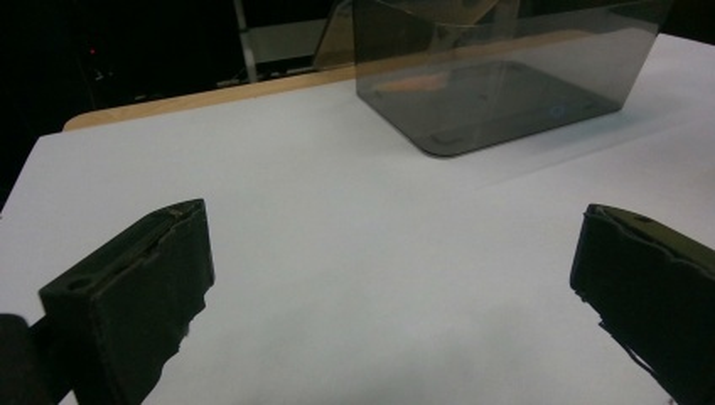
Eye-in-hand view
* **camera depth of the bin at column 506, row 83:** 27.1 cm
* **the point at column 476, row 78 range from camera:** 25.7 cm
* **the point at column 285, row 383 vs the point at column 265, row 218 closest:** the point at column 285, row 383
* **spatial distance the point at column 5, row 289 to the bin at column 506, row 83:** 34.3 cm
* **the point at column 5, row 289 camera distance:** 20.3 cm
